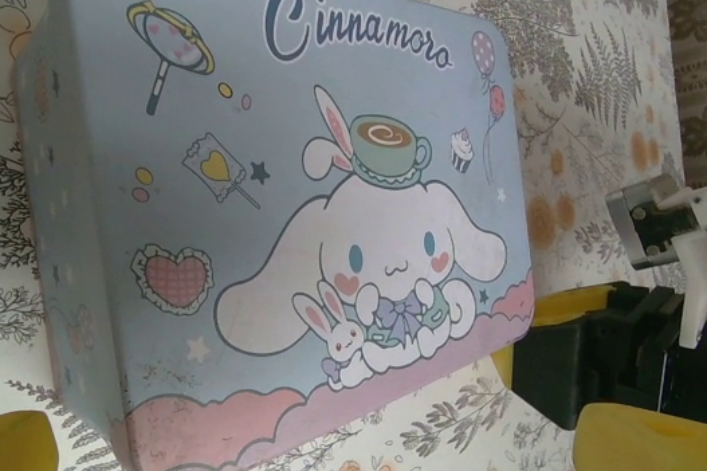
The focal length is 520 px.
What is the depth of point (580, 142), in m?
0.42
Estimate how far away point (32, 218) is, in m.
0.17
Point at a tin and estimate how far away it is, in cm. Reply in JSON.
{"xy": [271, 212], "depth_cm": 13.5}
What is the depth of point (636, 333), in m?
0.25
